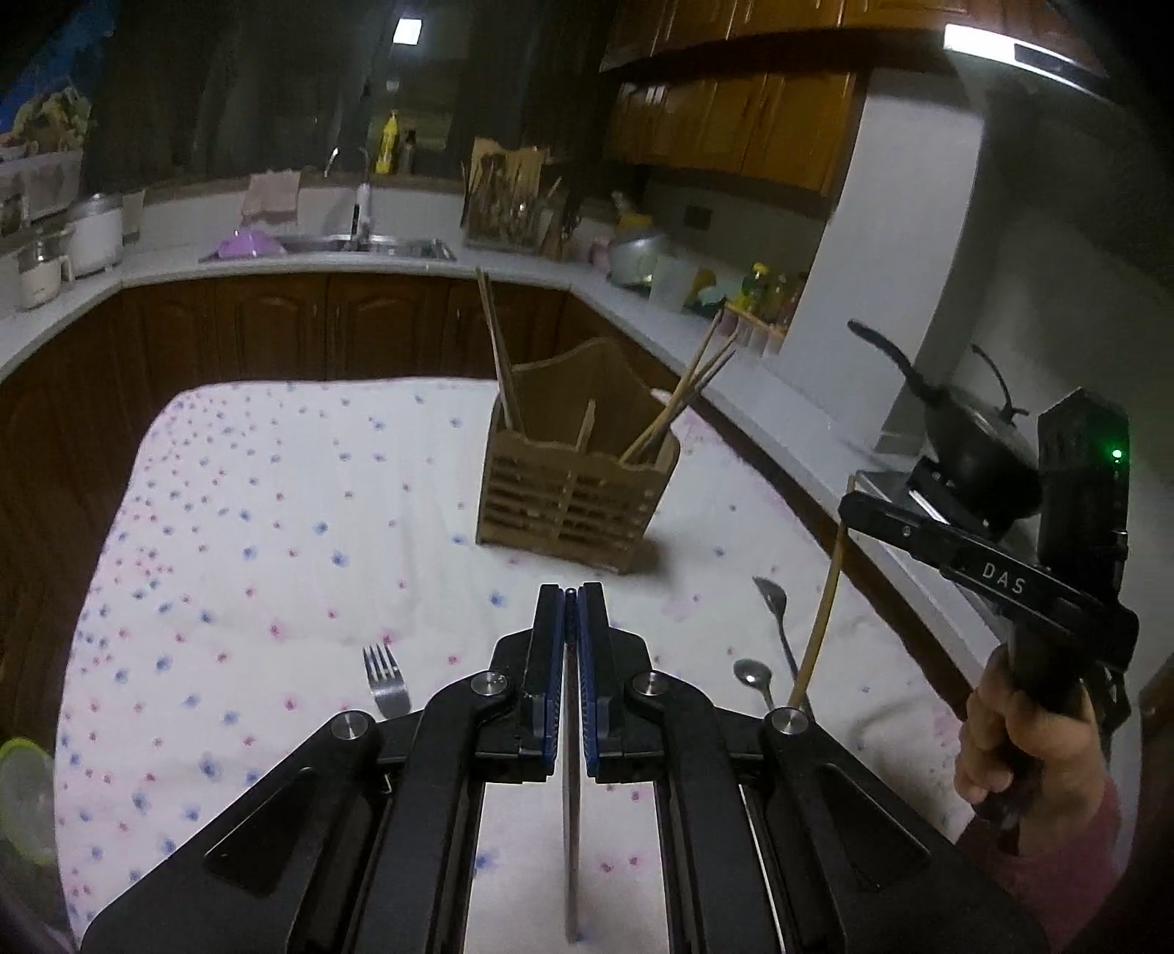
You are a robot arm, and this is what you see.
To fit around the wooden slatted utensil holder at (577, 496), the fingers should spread 14.4 cm.
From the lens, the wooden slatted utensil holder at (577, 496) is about 36.7 cm away.
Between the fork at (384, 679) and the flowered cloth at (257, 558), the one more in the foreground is the fork.
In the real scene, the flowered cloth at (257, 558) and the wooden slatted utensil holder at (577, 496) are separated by 27.4 cm, point to point.
